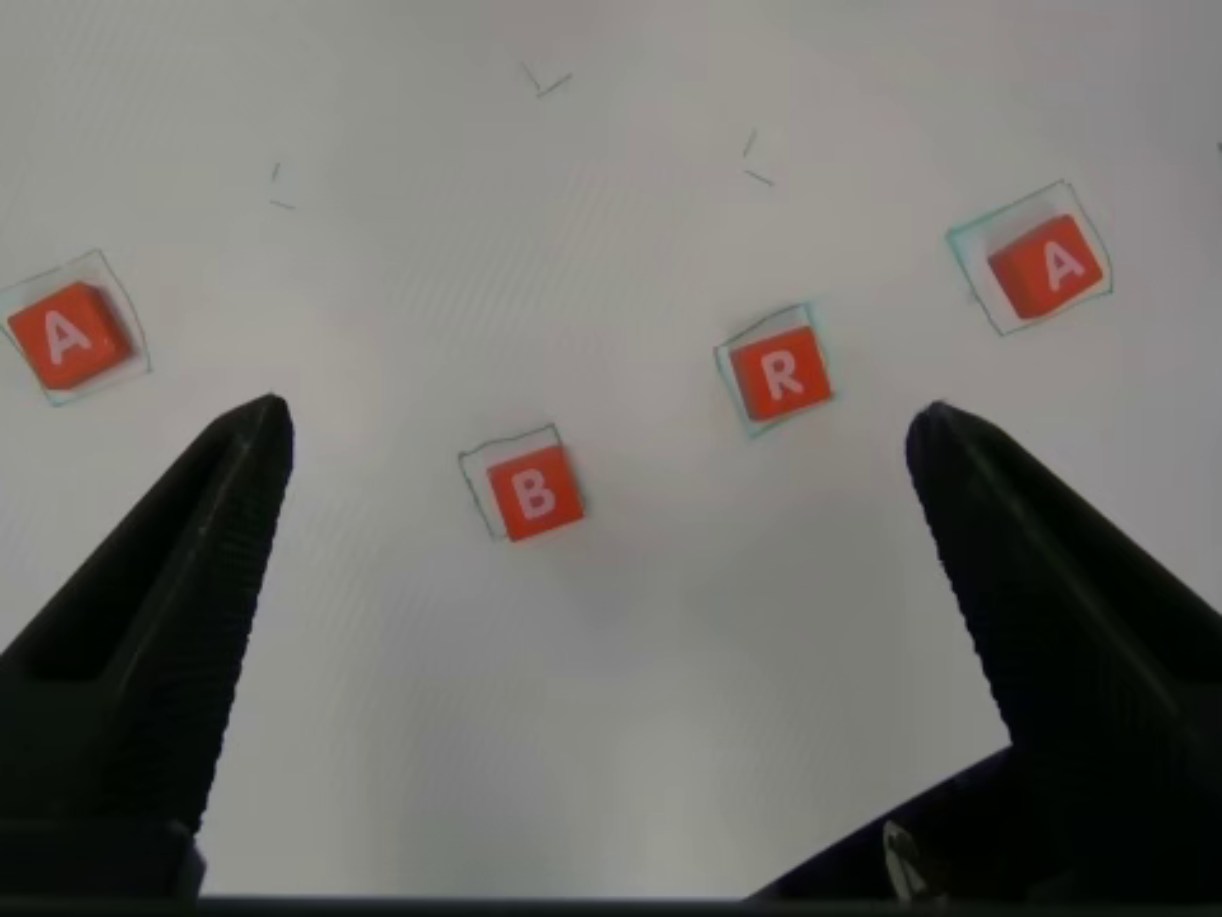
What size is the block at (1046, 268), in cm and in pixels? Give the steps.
True size ≈ 3.1 cm
Edges: (1026, 232), (1065, 301)
Apparent size = √((1065 − 1026)² + (301 − 232)²) = 79 px
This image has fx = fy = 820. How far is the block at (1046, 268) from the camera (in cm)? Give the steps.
Depth = focal length × true size / apparent size = 820 × 3.1 / 79 = 32.2 cm
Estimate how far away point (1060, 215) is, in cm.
33.1
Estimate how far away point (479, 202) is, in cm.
31.7
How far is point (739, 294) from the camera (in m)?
0.325
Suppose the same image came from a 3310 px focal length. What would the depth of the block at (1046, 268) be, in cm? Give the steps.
Depth = focal length × true size / apparent size = 3310 × 3.1 / 79 = 129.9 cm
